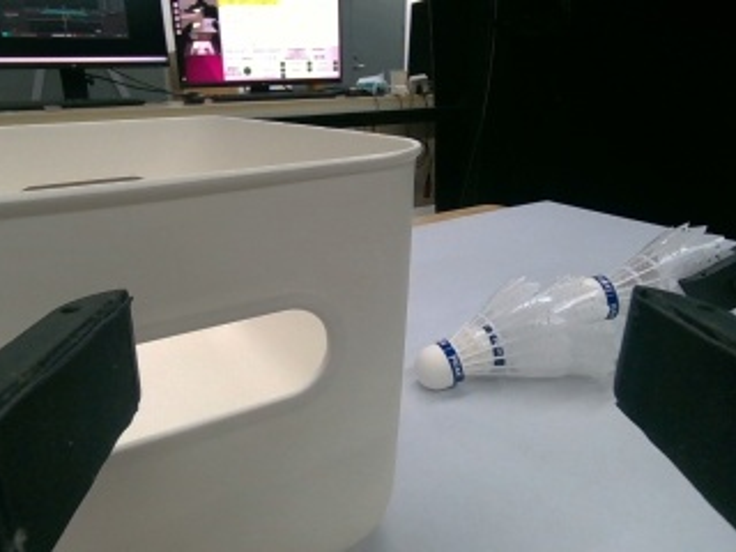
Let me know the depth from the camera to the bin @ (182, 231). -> 10.8 cm
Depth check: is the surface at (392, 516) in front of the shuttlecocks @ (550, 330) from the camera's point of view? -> yes
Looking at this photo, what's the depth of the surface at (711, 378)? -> 7.4 cm
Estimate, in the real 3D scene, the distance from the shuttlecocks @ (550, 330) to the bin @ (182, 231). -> 23.1 cm
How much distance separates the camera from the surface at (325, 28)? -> 184.6 cm
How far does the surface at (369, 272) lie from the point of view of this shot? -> 14.5 cm
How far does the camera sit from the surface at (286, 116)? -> 142.2 cm
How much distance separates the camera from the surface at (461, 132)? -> 161.9 cm
